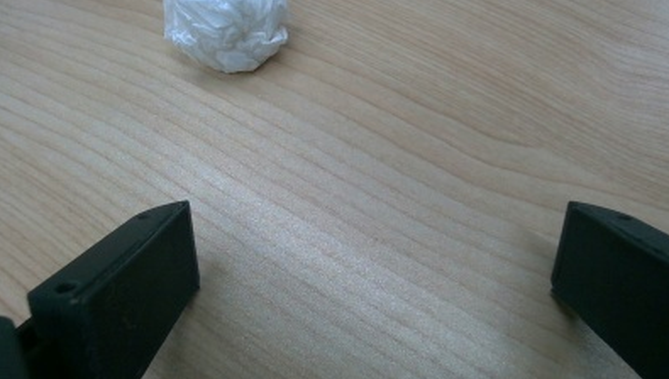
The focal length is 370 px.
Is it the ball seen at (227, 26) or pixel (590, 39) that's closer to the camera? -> the ball seen at (227, 26)
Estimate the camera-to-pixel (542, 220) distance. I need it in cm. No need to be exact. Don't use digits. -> ten centimetres
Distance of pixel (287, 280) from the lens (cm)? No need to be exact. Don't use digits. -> ten centimetres
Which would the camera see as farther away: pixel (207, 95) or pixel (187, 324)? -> pixel (207, 95)
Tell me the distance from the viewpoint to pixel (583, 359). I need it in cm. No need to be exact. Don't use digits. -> nine centimetres
